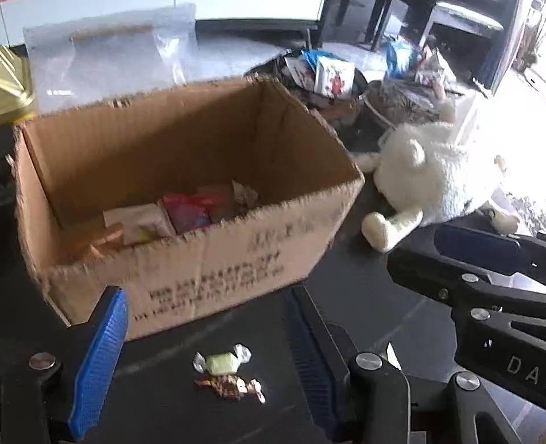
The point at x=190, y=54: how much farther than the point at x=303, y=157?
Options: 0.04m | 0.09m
0.09m
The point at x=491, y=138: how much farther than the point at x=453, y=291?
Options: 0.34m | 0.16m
0.34m
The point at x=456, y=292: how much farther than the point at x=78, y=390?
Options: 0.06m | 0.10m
0.06m
